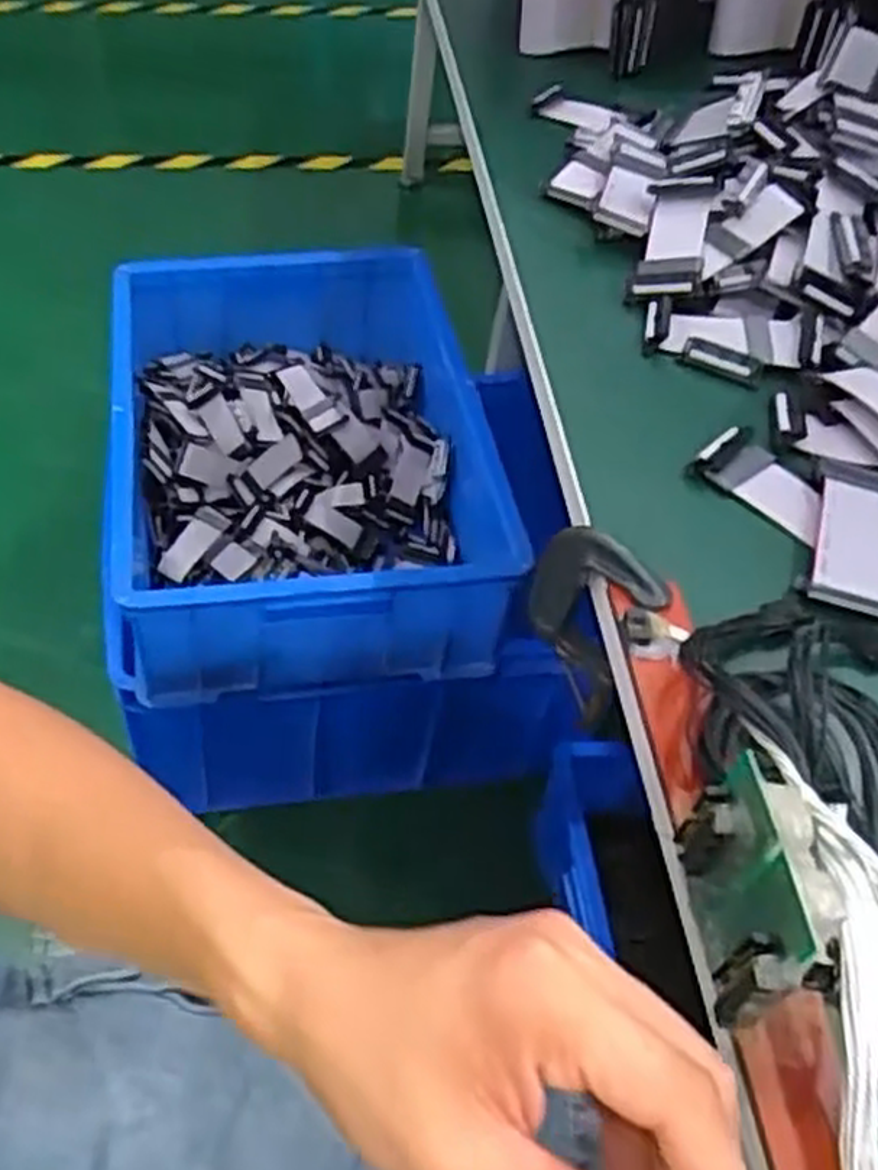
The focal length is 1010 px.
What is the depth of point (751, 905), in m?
0.311
